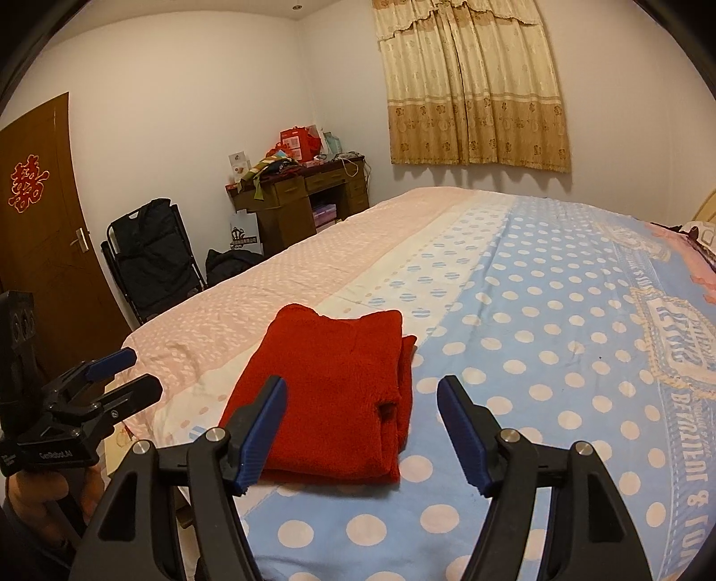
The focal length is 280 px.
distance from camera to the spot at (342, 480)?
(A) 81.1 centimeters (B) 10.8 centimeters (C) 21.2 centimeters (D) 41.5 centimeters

(C) 21.2 centimeters

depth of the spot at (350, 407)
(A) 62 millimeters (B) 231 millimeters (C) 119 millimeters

(B) 231 millimeters

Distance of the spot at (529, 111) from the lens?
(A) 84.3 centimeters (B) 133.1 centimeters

(B) 133.1 centimeters

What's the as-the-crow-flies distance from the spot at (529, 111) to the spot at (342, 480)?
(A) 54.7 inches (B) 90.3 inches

(B) 90.3 inches

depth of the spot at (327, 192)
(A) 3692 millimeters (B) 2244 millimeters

(B) 2244 millimeters

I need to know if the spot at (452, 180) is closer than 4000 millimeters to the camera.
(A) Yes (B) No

(A) Yes

